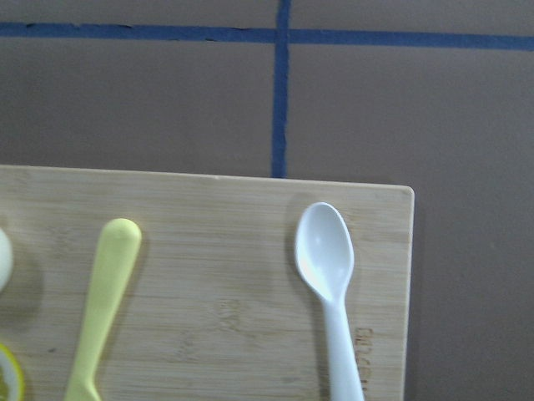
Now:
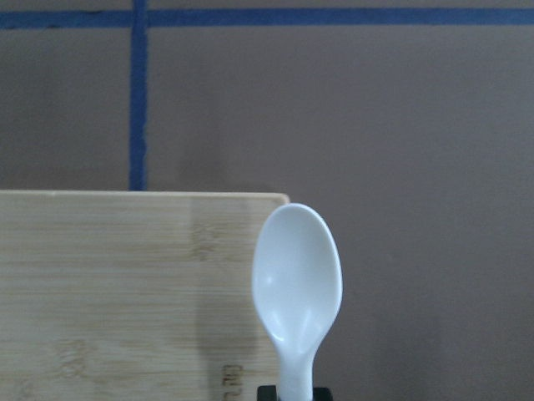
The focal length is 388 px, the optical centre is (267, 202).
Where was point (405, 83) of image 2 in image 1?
[471, 106]
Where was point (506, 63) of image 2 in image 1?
out of view
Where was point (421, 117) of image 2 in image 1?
[484, 134]
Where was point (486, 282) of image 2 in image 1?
out of view
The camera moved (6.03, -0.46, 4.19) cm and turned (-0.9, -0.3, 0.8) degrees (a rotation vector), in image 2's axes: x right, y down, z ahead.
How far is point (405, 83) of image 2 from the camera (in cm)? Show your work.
Same point in image 1: (471, 106)
Lens distortion: small
Without the rotation = (471, 106) rotated by (0.9, 0.3, -0.8) degrees = (473, 96)
Parallax in x = 473 − 405 = 68 px
Pixels from centre = 473 − 267 = 206 px
Depth = (focal length × move right − pixels from centre × move ahead) / parallax = (388 × 6.03 − 206 × 4.19) / 68 = (2339.64 − 863.14) / 68 = 1476.5 / 68 = 21.7 cm
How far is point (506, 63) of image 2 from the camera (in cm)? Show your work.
Same point in image 1: out of view, so can't triangulate
Estimated depth ≈ 21.6 cm
